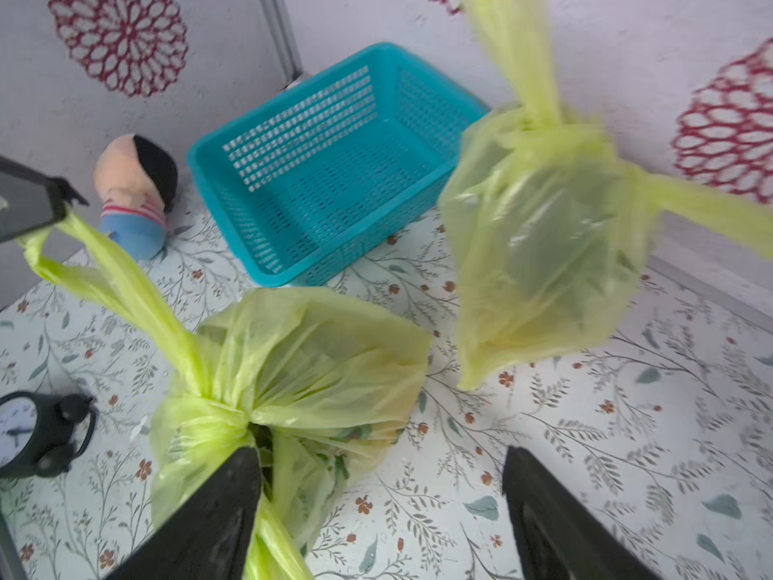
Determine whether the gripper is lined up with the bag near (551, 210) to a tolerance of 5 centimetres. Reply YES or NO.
NO
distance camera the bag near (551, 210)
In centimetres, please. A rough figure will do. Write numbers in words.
Twenty-one centimetres
